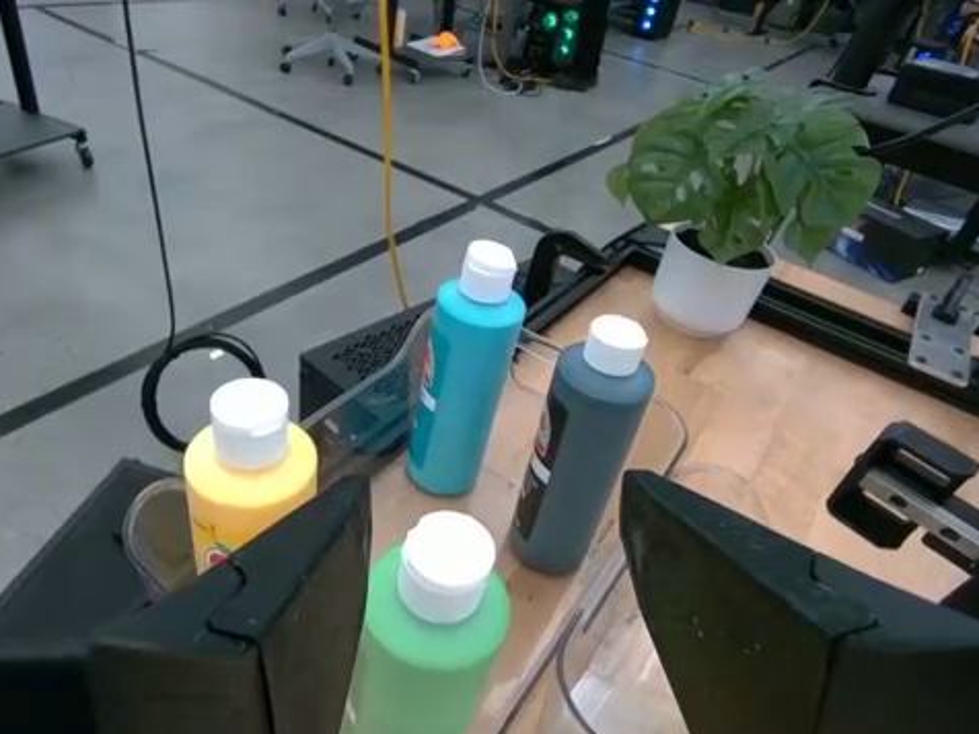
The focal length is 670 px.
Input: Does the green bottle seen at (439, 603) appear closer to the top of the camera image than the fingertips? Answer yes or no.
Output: no
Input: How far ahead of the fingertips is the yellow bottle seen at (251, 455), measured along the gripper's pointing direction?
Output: 116 millimetres
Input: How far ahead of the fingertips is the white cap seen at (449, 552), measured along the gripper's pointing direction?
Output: 72 millimetres
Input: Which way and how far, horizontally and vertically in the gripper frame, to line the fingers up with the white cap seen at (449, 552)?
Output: left by 4 millimetres and down by 62 millimetres
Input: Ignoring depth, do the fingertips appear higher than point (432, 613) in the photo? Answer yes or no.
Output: yes
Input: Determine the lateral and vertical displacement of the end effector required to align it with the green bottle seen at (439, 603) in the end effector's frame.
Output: left by 7 millimetres and down by 76 millimetres
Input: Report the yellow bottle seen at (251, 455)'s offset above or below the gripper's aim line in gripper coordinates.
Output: down by 52 millimetres
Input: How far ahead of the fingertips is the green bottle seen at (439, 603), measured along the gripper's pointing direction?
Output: 67 millimetres
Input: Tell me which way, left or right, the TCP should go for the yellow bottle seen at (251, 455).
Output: left
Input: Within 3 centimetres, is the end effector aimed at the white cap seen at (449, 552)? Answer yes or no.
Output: no
